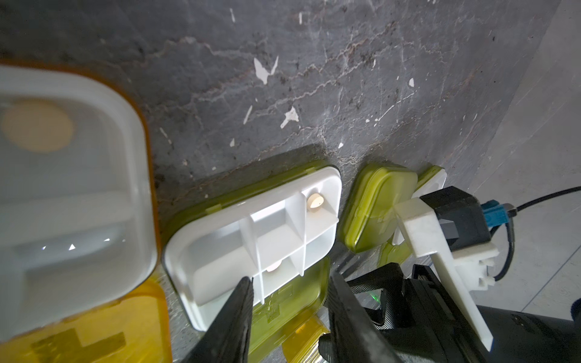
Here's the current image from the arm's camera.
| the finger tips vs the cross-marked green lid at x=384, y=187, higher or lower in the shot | lower |
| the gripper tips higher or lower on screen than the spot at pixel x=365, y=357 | higher |
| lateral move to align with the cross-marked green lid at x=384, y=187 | 70 millimetres to the right |
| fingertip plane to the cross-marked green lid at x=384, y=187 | 67 millimetres |
